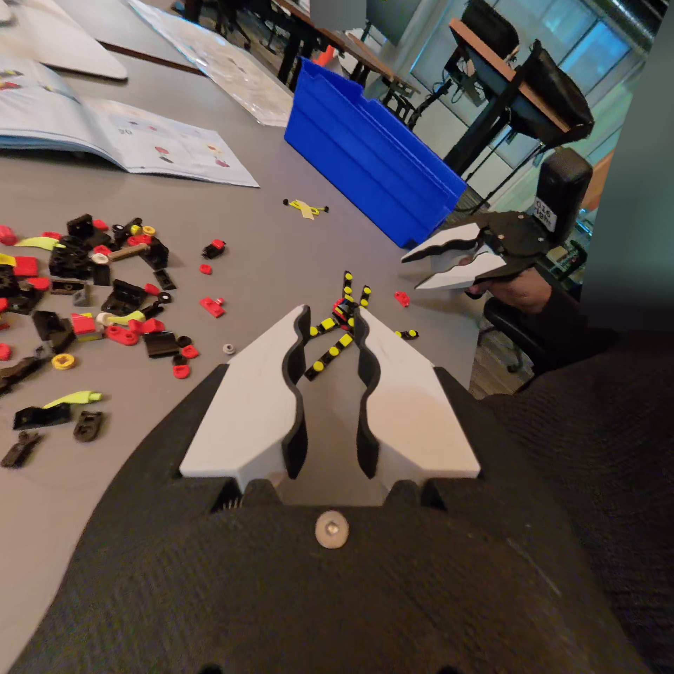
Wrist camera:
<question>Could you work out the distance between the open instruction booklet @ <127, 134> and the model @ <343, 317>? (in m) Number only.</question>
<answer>0.260</answer>
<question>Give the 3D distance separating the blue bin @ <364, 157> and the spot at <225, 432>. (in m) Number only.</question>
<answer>0.450</answer>
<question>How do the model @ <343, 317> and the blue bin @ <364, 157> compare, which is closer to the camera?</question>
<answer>model</answer>
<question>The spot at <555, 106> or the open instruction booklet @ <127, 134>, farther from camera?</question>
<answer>spot at <555, 106></answer>
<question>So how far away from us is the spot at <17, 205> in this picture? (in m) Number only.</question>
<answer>0.175</answer>
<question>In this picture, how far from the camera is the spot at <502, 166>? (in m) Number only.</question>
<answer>4.998</answer>
